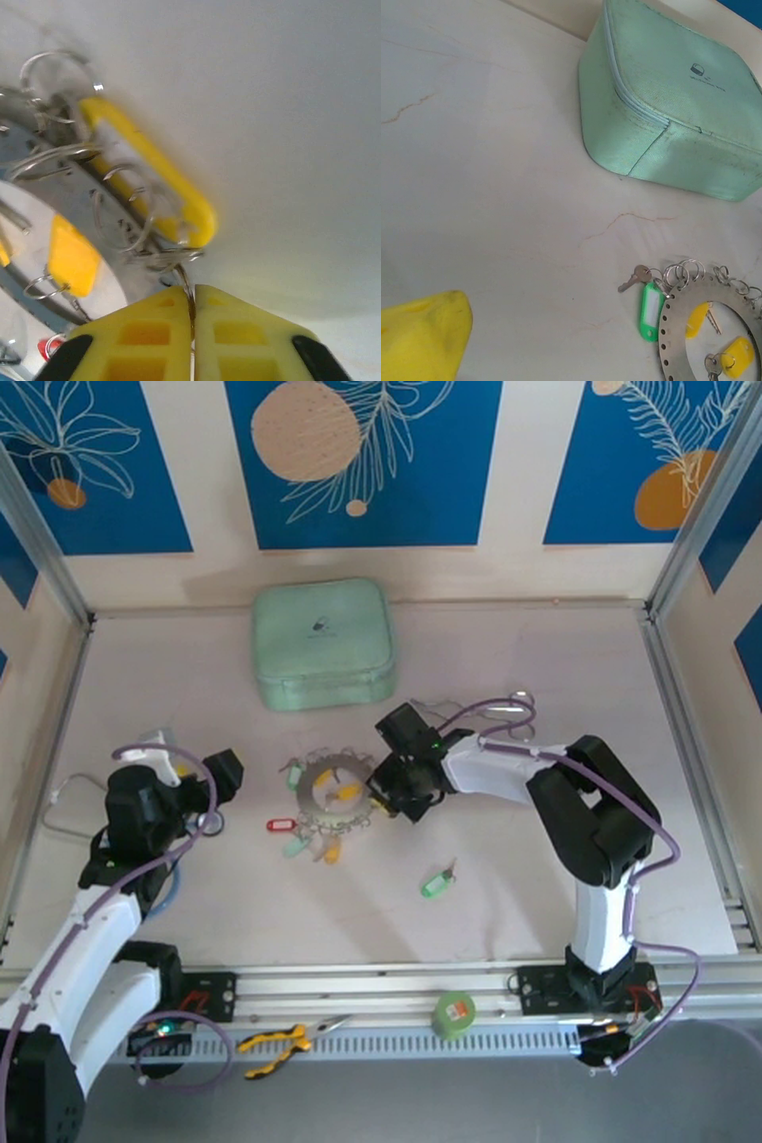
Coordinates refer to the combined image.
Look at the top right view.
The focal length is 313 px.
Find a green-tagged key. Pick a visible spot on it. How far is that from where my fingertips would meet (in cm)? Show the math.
Where the fingertips would meet: pixel (620, 306), depth ≈ 9.4 cm
Green-tagged key: pixel (651, 309), depth ≈ 26.5 cm
Ahead = object depth - fingertip depth = 26.5 - 9.4 = 17.1 cm
Right of the fingertips ≈ 2.9 cm
Down from the fingertips ≈ 6.7 cm
Distance = √(ahead² + right² + down²) = √(17.1² + 2.9² + 6.7²) = 18.6 cm
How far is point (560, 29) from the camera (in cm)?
45.4
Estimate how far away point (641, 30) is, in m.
0.36
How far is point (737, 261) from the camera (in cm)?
35.6
